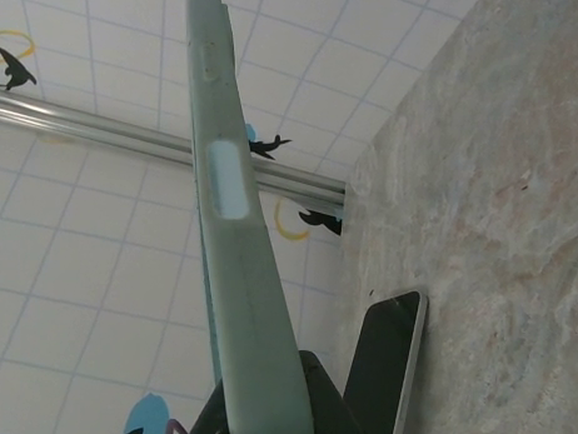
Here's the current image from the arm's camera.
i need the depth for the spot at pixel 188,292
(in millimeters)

647 mm from the camera.

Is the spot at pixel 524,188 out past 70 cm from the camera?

no

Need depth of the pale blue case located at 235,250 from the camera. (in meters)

Close to 0.082 m.

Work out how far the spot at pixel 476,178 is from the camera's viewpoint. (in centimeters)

Close to 37.4 cm.

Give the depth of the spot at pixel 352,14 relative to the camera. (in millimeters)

About 493 mm from the camera.

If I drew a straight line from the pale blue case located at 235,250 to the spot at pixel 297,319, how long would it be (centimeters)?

Best guess: 60.7 cm.

